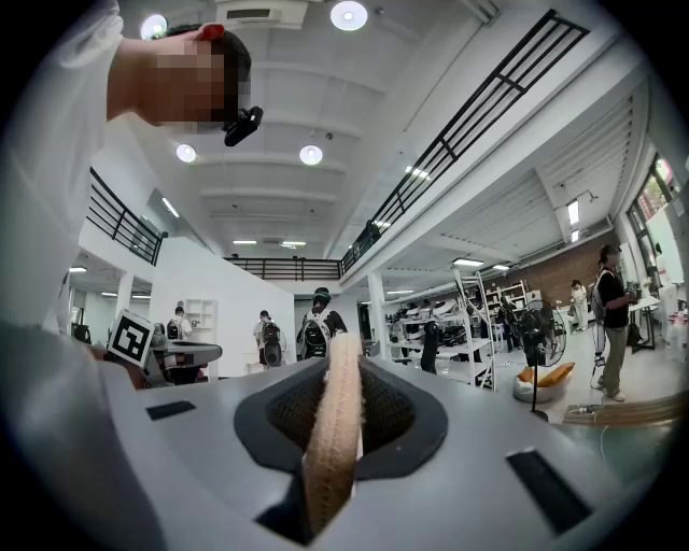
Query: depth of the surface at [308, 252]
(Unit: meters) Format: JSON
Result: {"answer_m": 9.02}
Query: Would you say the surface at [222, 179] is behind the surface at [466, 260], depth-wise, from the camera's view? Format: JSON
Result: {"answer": true}
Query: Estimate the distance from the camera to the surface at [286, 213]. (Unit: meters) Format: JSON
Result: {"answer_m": 6.42}
